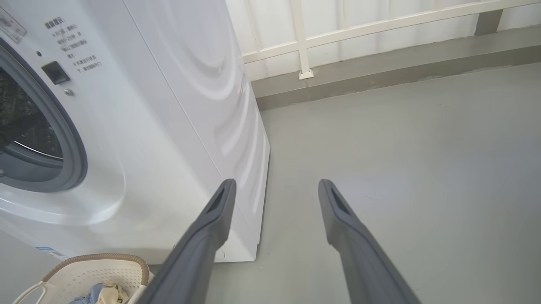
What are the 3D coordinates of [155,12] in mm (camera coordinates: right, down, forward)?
(-130, -157, 231)

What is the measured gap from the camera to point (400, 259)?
0.38 metres

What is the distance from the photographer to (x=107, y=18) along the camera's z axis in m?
0.17

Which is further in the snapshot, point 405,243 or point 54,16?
point 405,243

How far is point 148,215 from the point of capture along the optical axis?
0.34 metres

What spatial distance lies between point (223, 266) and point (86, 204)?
0.30 m

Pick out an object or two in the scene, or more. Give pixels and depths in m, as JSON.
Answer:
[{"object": "white railing", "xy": [339, 35], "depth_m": 0.869}]

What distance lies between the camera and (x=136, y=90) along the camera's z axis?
7.88 inches

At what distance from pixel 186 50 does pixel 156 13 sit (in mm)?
59

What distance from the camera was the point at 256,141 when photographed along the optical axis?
1.893ft

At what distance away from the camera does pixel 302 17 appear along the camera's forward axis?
2.707ft

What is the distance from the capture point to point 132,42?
0.649 ft

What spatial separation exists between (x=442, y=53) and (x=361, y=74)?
0.34 metres

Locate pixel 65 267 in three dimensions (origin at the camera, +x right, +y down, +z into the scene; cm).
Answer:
(-43.7, 25.1, 41.7)

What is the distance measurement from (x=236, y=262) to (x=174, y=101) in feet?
1.24

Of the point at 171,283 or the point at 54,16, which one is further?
the point at 54,16

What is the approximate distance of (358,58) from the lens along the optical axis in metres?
1.01

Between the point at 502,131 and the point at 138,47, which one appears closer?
the point at 138,47
